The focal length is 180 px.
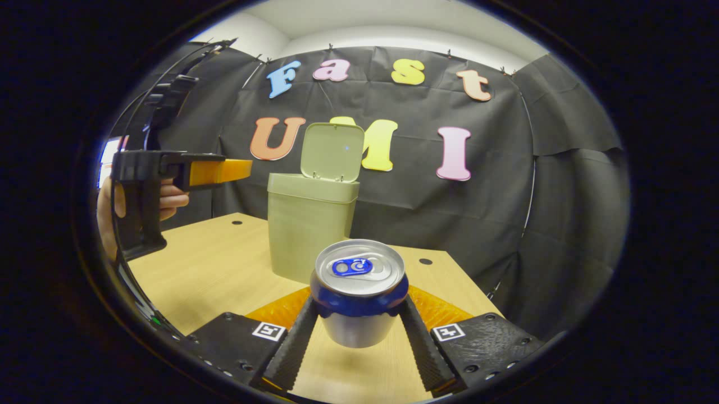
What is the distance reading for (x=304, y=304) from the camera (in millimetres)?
99

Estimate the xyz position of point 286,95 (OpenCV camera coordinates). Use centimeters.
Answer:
(-46.2, -78.2, 82.5)

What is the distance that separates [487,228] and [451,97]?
79.9 cm

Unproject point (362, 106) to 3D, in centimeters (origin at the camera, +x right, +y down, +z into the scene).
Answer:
(0.8, -60.8, 81.6)

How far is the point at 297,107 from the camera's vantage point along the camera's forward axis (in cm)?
84.1

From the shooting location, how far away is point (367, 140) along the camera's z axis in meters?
0.84

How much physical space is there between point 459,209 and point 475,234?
0.17 m

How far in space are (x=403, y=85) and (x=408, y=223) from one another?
2.806 ft

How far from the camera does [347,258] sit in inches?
4.11

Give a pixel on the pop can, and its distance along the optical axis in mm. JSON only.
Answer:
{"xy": [359, 292], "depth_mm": 83}

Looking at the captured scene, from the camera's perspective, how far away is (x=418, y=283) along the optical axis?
492 mm

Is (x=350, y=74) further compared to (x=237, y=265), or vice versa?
(x=350, y=74)

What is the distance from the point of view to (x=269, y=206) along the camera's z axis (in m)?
0.39

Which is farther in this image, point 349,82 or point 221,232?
point 349,82

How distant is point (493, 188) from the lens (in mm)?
692

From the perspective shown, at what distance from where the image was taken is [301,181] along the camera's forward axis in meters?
0.36

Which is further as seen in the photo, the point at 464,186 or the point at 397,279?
the point at 464,186

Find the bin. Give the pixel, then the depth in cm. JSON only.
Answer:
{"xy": [312, 224], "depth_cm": 38.7}

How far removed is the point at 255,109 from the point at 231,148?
0.32 meters
